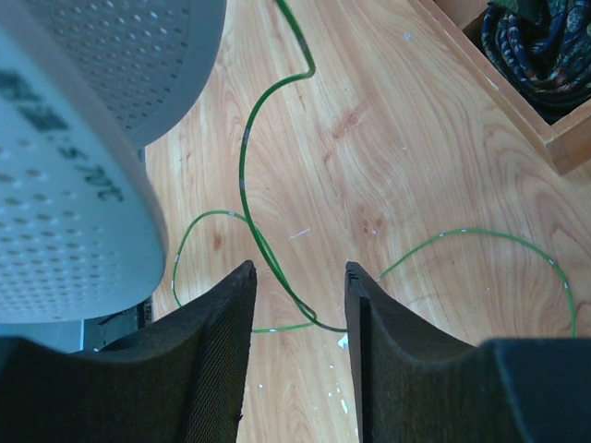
Q: What's the distance to the point at [549, 46] from the camera position? Use centimeters. Round it. Tell me briefly.
A: Somewhere near 18 cm.
Q: Work out which of the point at [464, 47] and the point at [100, 277] is closer to the camera. Tell me briefly.
A: Pretty sure it's the point at [100, 277].
Q: Is the point at [330, 373] less than 20 cm out from the lens?
A: no
Q: Now find how far the point at [464, 47] is from the point at [289, 328]. Use centimeters. Round it. Tell me briefly.
A: Just about 23 cm.
Q: How far away does the point at [573, 330] sit from the point where this was shot? Use centimeters. Round it. Tell me briefly.
A: The depth is 19 cm.
Q: How much distance separates the camera from the point at [289, 328]? Use centimeters. Round it. Tell me briefly.
A: I'd say 31 cm.
Q: Work out how far the point at [152, 19] is from the camera's viewpoint. Use centimeters. Round it. Tell me briefly.
A: 10 cm from the camera.
